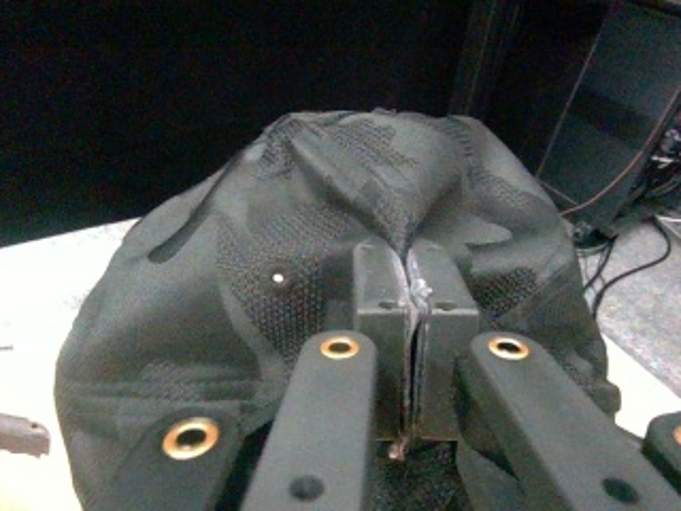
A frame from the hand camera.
Tell me which of point column 601, row 297 and point column 75, row 245 sits nearer to the lens. Use a full sentence.

Comparing point column 601, row 297 and point column 75, row 245, the smaller distance from the camera belongs to point column 75, row 245.

What's the range from the camera to point column 567, row 141 in m? Use a full sentence.

Point column 567, row 141 appears at a camera distance of 1.41m.

What depth does the camera see point column 603, row 314 at in m? Use a full sentence.

Relative to the camera, point column 603, row 314 sits at a depth of 1.32m.

State how much farther from the camera point column 624, row 299 is than point column 216, row 152. I need it in m. Use a full sentence.

The difference in camera distance, point column 624, row 299 minus point column 216, row 152, is 0.19m.

Where along the depth axis is point column 652, row 64, counting from the camera in m? Use a full sentence.

From the lens, point column 652, row 64 is about 1.08m away.

